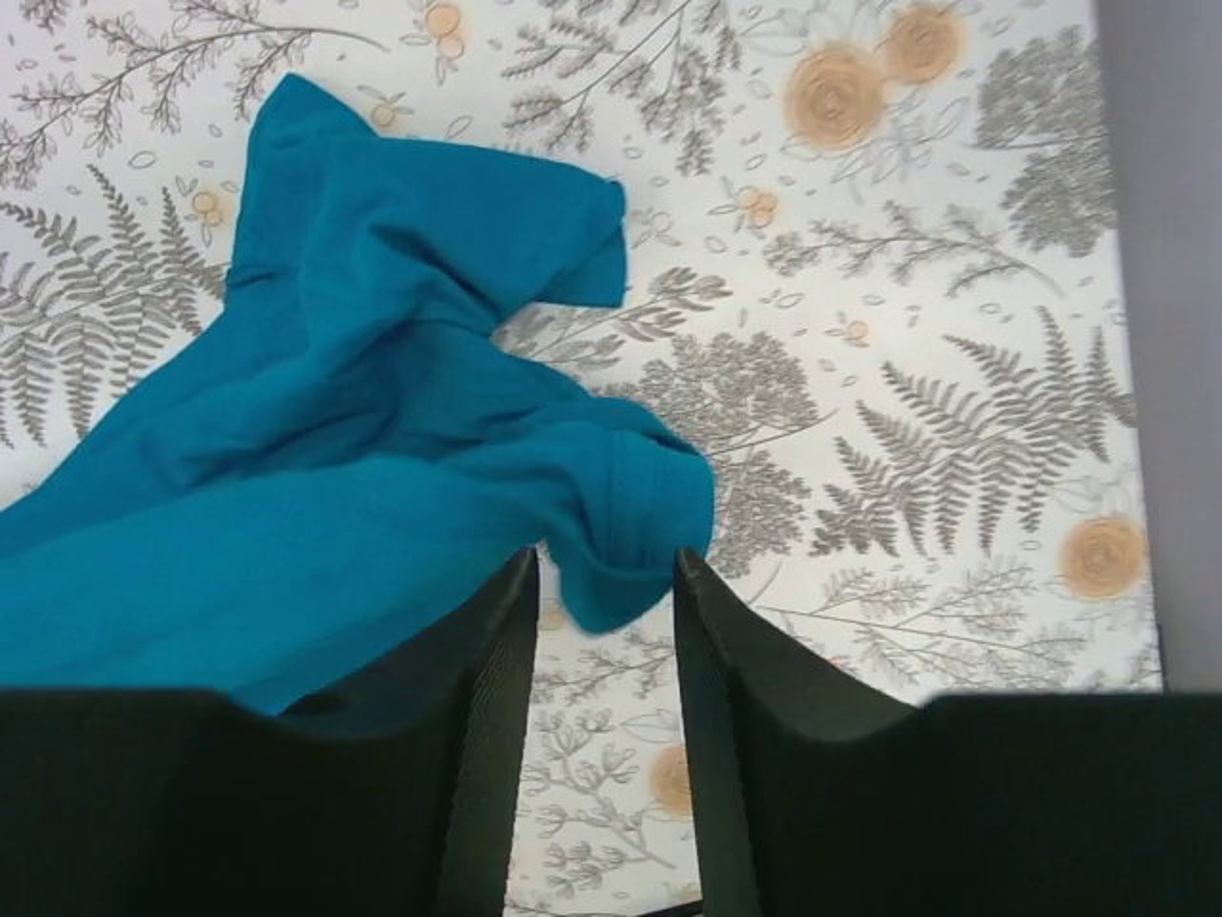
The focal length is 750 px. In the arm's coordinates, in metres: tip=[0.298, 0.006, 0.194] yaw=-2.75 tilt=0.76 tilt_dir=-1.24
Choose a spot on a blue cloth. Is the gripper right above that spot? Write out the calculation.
Blue cloth: at (308, 488)
Going straight down, the gripper lands at: (586, 468)
Error right in the picture ≈ -0.096 m
Error up in the picture ≈ 0.000 m
Picture right, in the arm's axes = (cos(yaw), sin(yaw)) = (cos(-2.75), sin(-2.75)) = (-0.924, -0.382)
Picture up, in the arm's axes = (-sin(yaw), cos(yaw)) = (0.382, -0.924)
Move = error right × picture right + error up × picture up = -0.096 × (-0.924, -0.382) + 0.000 × (0.382, -0.924) = (0.089, 0.037) m
Target = tip + move = (0.298, 0.006) + (0.089, 0.037) = (0.387, 0.043) m
Distance to move = √(0.089² + 0.037²) = 0.096 m
Lined up (within 0.02 m)? 0.096 ≥ 0.02, so no
